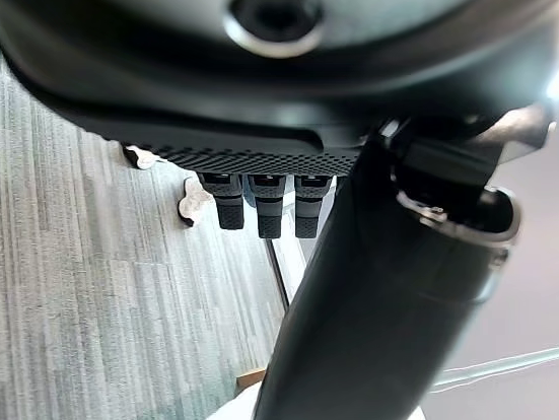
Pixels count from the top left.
Prompt: Find the real distance, not the image one, between the spot at (55, 192) and the spot at (196, 382). Reply in plain English.
Response: ~64.0 centimeters

Prompt: What's the range from the camera to the spot at (55, 192)? Reply in plain English.
Response: Its depth is about 75.0 centimeters.

Prompt: Tell me the distance between the spot at (309, 276) and the spot at (364, 116). Reply in plain English.
Response: Around 4.1 centimeters, point to point.

Prompt: Given the spot at (196, 382) and the spot at (371, 401), return the one farther from the camera. Reply in plain English.
Response: The spot at (196, 382) is the more distant one.

Prompt: What's the z-distance of the spot at (370, 210) from the camera? Reply in plain English.
Response: Around 6.6 centimeters.

